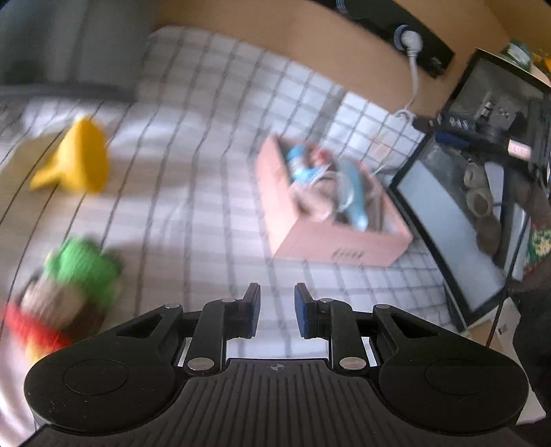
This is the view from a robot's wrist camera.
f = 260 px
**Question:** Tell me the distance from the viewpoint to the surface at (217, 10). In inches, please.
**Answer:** 12 in

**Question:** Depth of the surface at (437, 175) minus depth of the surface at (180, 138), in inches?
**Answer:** 3 in

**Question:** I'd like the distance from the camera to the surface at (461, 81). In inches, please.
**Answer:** 14 in

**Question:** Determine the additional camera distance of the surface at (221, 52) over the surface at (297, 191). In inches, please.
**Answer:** 2 in

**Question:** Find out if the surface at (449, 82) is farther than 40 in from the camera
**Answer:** nope

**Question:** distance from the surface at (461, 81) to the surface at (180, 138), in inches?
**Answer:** 21 in

